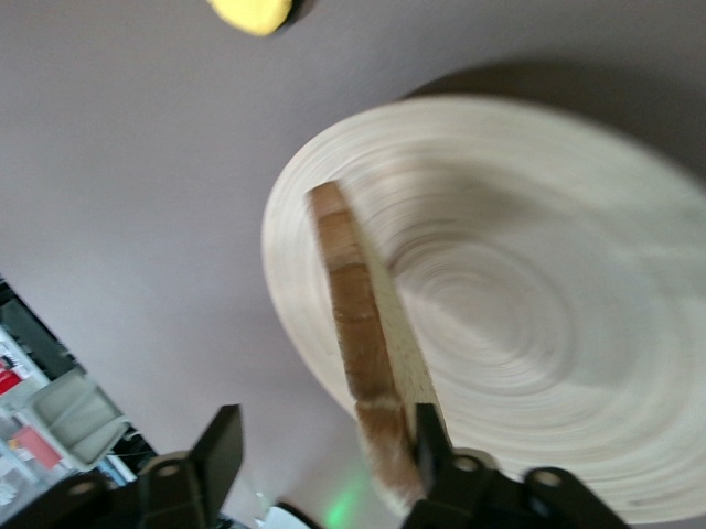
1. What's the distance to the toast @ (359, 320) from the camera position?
6.2 inches.
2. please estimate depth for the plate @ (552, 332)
9.4 inches.
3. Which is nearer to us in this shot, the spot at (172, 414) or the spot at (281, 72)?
The spot at (281, 72).
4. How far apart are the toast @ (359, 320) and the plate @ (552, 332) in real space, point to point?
5.4 inches.
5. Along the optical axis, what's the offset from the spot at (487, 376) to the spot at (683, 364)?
-3.8 inches.
